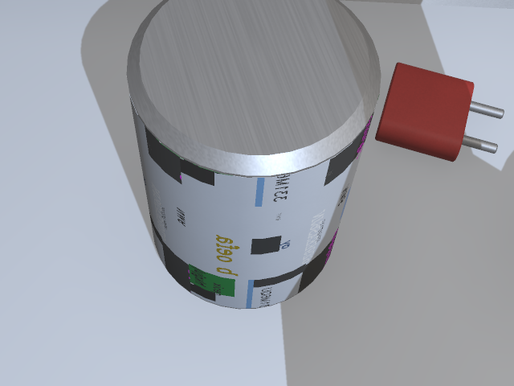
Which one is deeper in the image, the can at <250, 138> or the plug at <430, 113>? the plug
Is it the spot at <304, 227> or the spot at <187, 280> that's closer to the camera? the spot at <304, 227>
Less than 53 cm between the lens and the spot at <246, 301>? yes
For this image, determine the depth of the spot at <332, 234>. 27.8 cm
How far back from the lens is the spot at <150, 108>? 21.4 cm
